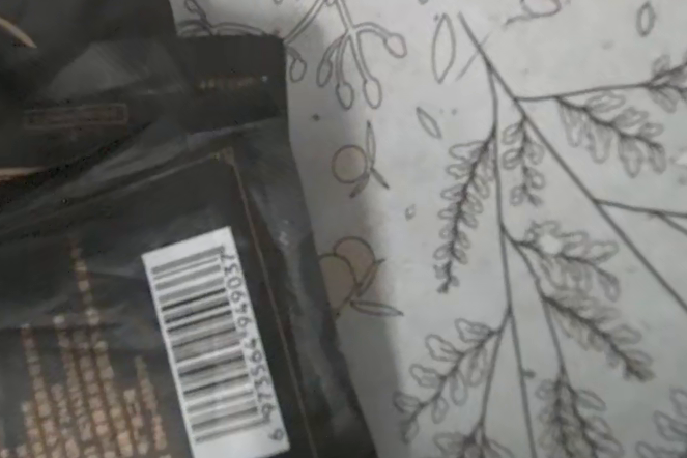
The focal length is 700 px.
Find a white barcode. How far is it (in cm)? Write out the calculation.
Position in the image: (235, 432)
Endpoints: (170, 362), (260, 339)
Span in pixels = sqrt((260 - 170)^2 + (362 - 339)^2) = 93 px
Physical span: about 1.6 cm
Depth = focal length * physical span / span in pixels = 700 * 1.6 / 93 = 12.0 cm
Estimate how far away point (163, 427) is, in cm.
11.8
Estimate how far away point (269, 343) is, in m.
0.115
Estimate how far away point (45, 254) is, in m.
0.125
